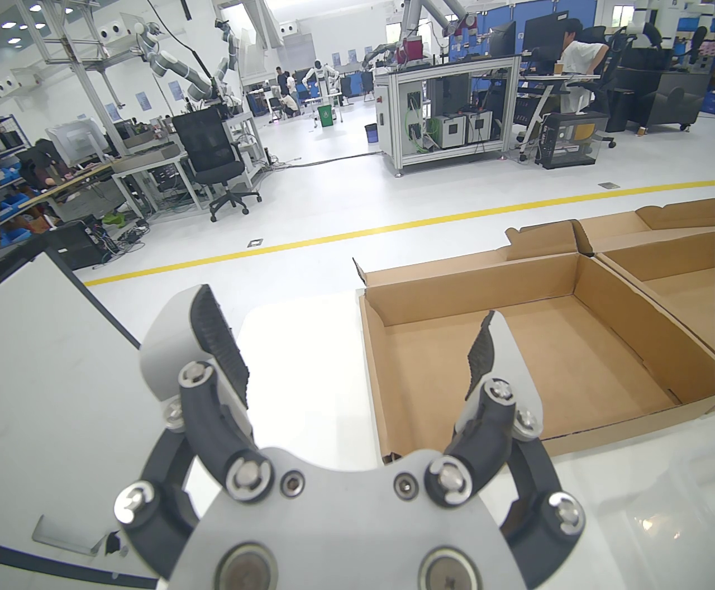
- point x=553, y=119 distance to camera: 7.6 ft
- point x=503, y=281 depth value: 1.2 ft
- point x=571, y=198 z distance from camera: 6.6 ft
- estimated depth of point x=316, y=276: 5.9 ft
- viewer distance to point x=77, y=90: 10.2 ft
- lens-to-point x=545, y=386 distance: 1.0 ft
